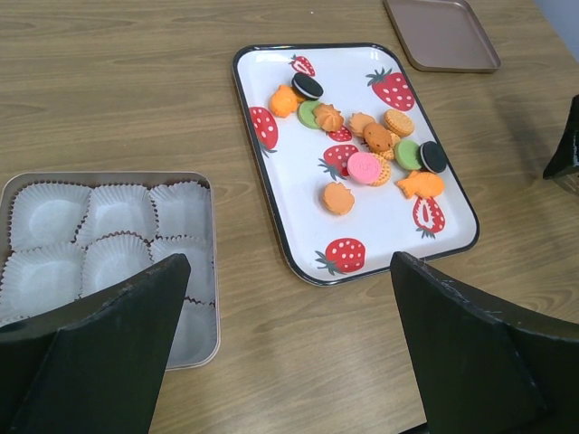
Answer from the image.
### please estimate depth for the rectangular metal tin at column 109, row 177
Give it in millimeters. Format: JSON
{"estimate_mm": 357}

### Pixel column 148, row 125 from the small round cookies at column 364, row 168, distance? Give it in millimeters. Format: JSON
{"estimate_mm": 273}

### What's the camera depth reading for the small round cookies at column 364, row 168? Give it in millimeters. Format: JSON
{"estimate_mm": 449}

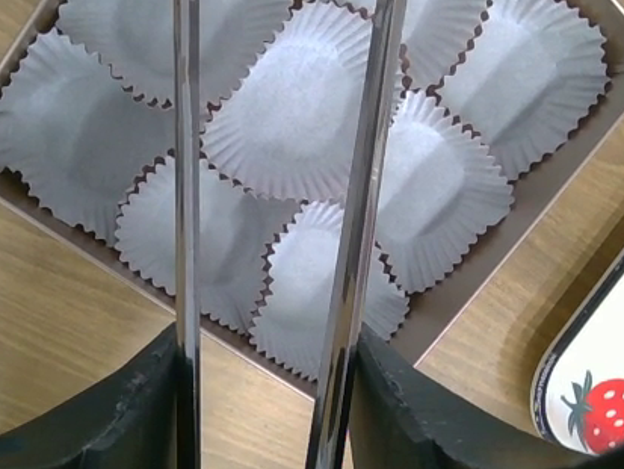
### please estimate depth for pixel column 606, row 132
Give it in millimeters. Format: JSON
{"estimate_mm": 237}

### Pixel column 469, row 52 from pixel column 265, row 354, distance? Give it in millimeters. Format: JSON
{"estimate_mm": 152}

### What's the camera depth reading for pixel column 82, row 227? Give it in millimeters. Format: JSON
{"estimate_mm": 221}

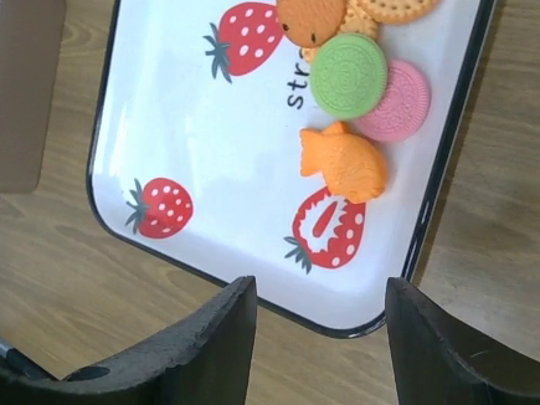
### please estimate depth for the strawberry tray at column 204, row 157
Give it in millimeters. Format: JSON
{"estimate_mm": 344}

### Pixel column 159, row 285 from the cookies at column 349, row 73, distance? Give it in millimeters. Format: JSON
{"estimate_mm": 216}

### What's the camera depth reading for the cookies at column 349, row 73? Give it in millimeters. Format: JSON
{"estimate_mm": 260}

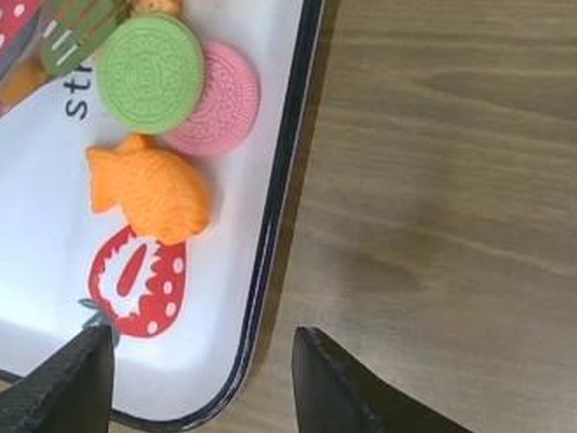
### please estimate depth for the white strawberry-print tray at column 233, row 227
Give it in millimeters. Format: JSON
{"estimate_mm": 271}

### Pixel column 497, row 395 from pixel column 163, row 60, distance? Give it in millimeters. Format: JSON
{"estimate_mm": 174}

### What's the camera depth reading for the cookies at column 152, row 70? Give it in millimeters. Format: JSON
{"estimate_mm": 262}

